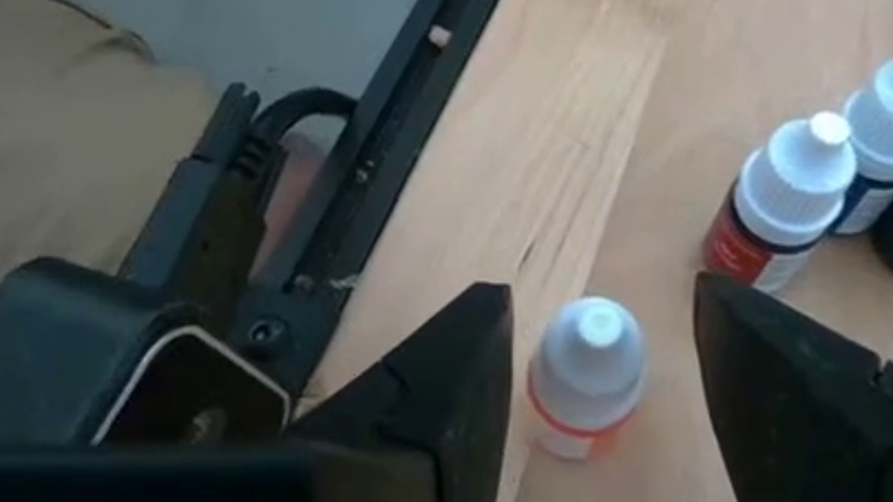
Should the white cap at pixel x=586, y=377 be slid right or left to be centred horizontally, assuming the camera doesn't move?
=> left
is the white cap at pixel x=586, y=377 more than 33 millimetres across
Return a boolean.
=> false
